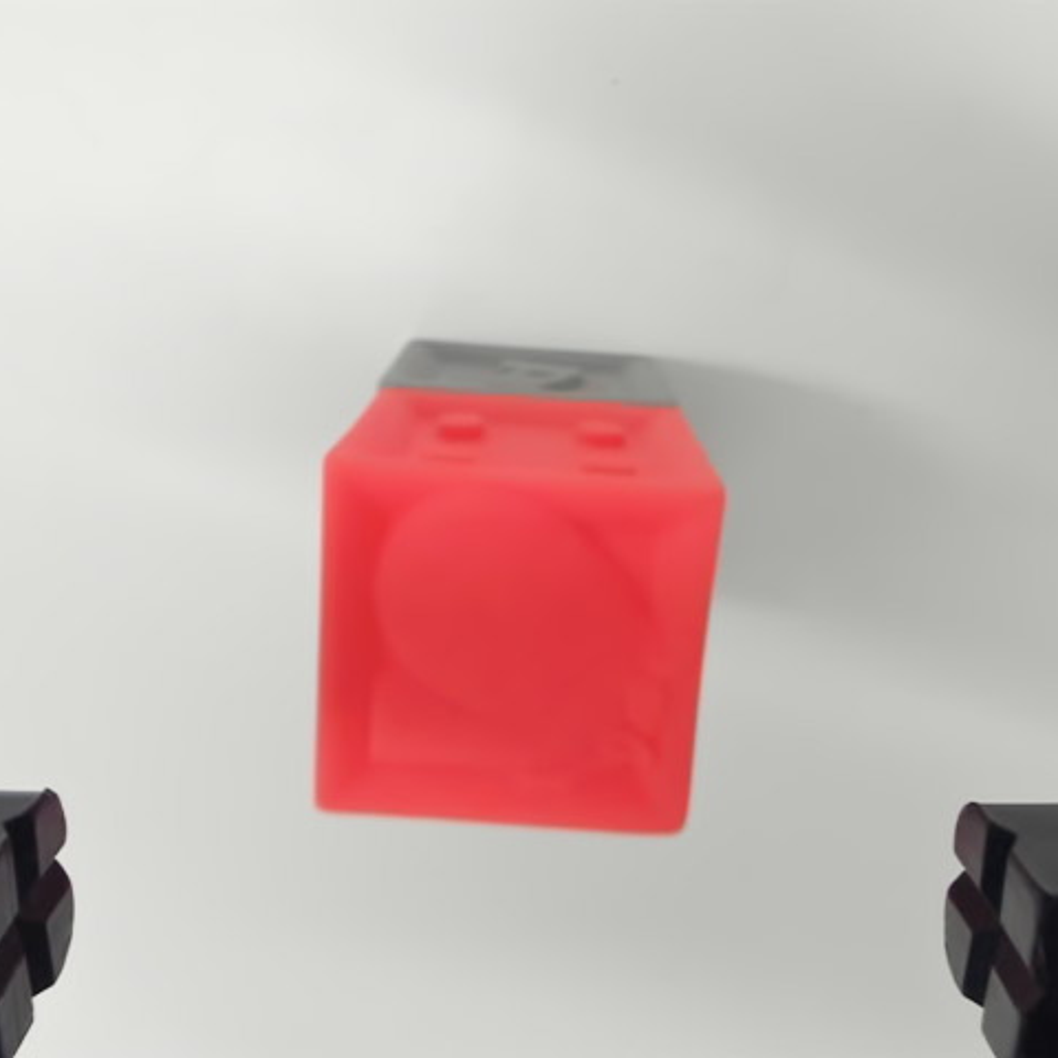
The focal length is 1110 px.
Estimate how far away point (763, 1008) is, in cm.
29.8
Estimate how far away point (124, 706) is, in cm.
27.7
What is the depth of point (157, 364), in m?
0.254
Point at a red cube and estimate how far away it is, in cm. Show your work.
Location: (523, 497)
Edges: (326, 571), (708, 600)
Apparent size = √((708 − 326)² + (600 − 571)²) = 383 px
Actual size ≈ 5.3 cm
Depth = focal length × actual size ÷ apparent size = 1110 × 5.3 ÷ 383 = 15.4 cm
